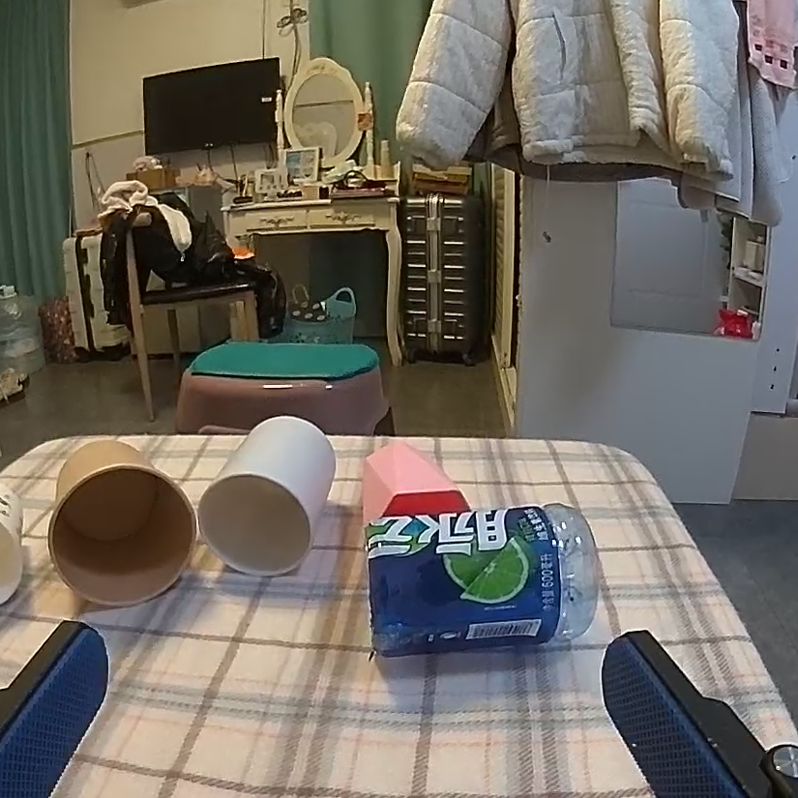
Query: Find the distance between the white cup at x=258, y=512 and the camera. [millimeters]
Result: 346 millimeters
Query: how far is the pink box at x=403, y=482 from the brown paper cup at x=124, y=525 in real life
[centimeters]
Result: 19.8 centimeters
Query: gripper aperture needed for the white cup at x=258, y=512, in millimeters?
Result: 62 millimeters
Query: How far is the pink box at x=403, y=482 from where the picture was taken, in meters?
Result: 0.336 meters
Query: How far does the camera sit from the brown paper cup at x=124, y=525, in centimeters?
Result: 38.9 centimeters
